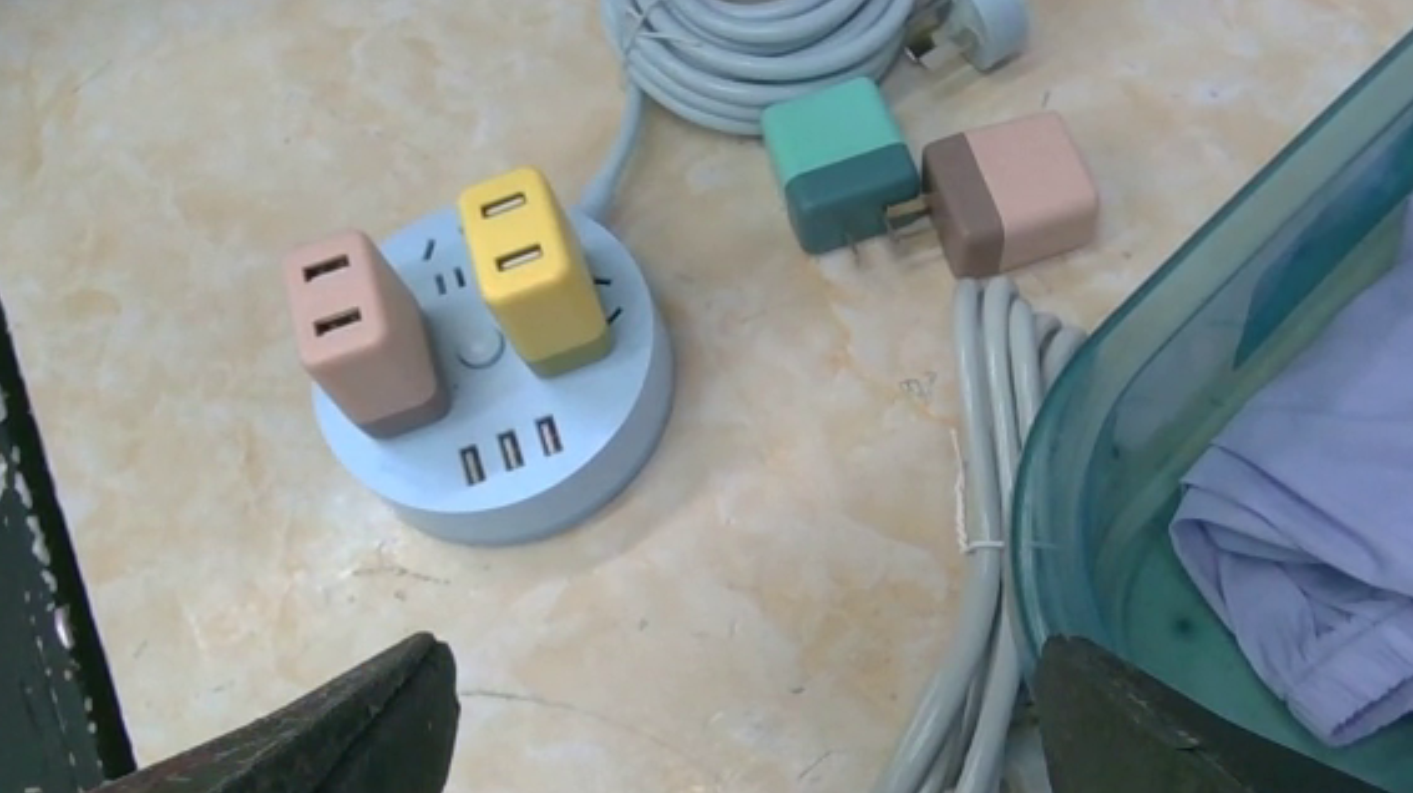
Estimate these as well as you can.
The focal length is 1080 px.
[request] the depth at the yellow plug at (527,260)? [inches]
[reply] 11.1 in.
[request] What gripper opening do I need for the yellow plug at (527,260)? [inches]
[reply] 1.1 in.
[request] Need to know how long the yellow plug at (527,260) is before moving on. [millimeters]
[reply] 55 mm.
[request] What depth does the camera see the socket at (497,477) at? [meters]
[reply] 0.312 m.
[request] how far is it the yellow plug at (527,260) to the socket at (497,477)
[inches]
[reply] 2.6 in.
